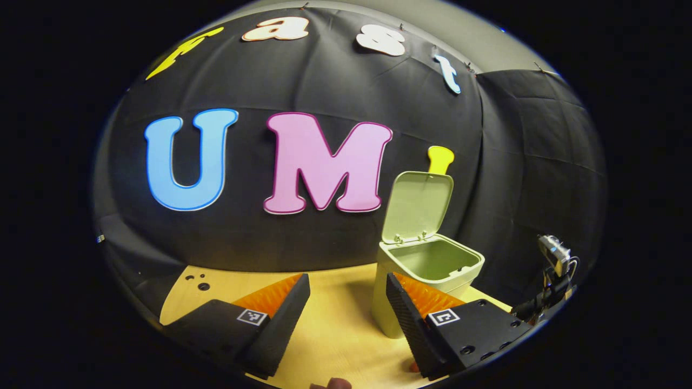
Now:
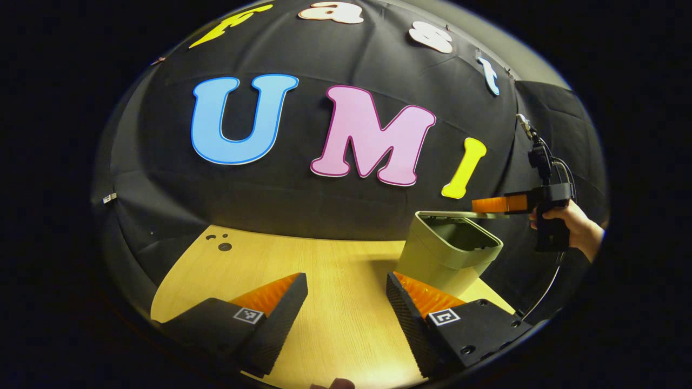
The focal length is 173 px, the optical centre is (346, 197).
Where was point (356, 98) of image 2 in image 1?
[299, 125]
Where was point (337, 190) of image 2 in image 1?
[297, 226]
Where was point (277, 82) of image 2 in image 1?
[216, 118]
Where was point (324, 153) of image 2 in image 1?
[275, 190]
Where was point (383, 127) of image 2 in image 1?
[333, 153]
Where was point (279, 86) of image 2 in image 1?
[219, 123]
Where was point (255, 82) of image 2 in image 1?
[197, 121]
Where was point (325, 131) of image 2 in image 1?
[272, 166]
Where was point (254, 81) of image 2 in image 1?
[195, 120]
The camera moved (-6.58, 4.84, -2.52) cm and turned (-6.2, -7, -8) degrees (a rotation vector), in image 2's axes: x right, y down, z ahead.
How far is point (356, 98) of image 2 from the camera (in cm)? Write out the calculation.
Match in image 1: (299, 125)
Lens distortion: too large to triangulate
Depth by eye ≈ 40.8 cm
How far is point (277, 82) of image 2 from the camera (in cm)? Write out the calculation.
Match in image 1: (216, 118)
Lens distortion: too large to triangulate
Depth by eye ≈ 33.0 cm
